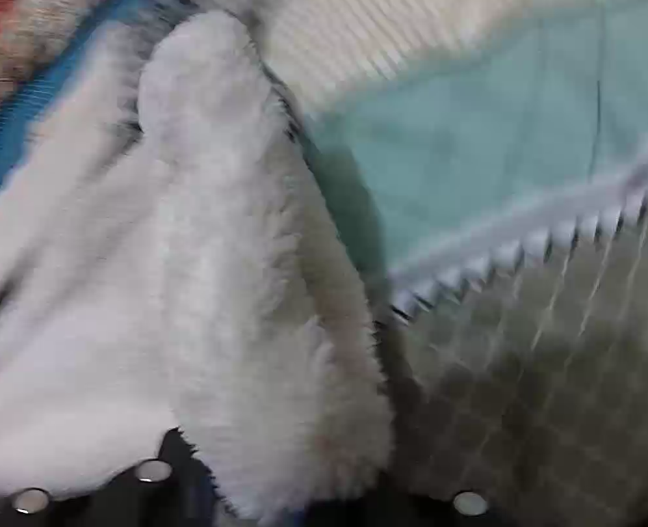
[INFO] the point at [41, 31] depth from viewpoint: 52.5 cm
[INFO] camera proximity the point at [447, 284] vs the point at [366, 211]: the point at [447, 284]
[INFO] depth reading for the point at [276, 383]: 8.1 cm
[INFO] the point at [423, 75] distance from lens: 15.5 cm
